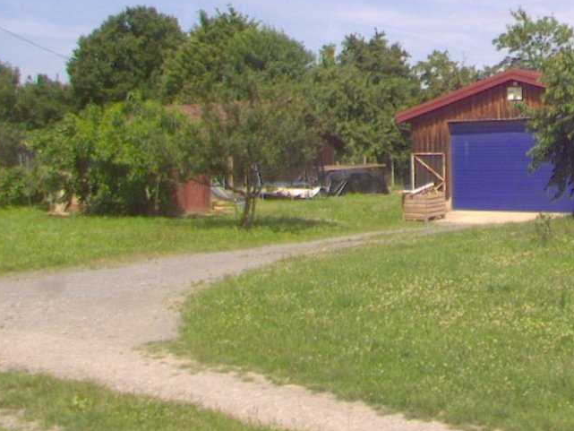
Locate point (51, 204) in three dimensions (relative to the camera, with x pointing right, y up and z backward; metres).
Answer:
(-7.92, 0.43, -33.54)

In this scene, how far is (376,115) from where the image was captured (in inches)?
2023

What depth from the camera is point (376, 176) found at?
150ft

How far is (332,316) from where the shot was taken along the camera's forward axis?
9977mm

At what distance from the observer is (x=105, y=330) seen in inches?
429

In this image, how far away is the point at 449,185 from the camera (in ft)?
108

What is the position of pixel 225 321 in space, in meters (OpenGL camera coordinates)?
(-0.63, -1.13, -10.35)

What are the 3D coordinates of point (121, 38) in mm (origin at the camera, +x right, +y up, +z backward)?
(-11596, 12461, -67533)

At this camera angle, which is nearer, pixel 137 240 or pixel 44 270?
pixel 44 270

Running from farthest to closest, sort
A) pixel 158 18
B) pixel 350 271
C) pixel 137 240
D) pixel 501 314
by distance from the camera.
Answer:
pixel 158 18
pixel 137 240
pixel 350 271
pixel 501 314

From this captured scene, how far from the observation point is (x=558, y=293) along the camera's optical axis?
35.4 feet

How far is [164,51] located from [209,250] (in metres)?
48.7

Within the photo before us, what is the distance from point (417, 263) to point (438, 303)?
374cm

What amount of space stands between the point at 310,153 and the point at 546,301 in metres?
16.3

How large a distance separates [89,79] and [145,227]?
43.9m

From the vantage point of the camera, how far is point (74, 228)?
77.5 feet

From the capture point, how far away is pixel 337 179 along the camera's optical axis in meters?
43.8

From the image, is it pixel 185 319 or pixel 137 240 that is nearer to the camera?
pixel 185 319

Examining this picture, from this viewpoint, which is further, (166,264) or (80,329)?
(166,264)

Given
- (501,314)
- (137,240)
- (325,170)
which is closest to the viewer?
(501,314)

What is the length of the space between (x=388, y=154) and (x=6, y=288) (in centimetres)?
3735

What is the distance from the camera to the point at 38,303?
1353 cm

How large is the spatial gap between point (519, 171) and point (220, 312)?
21.9 metres
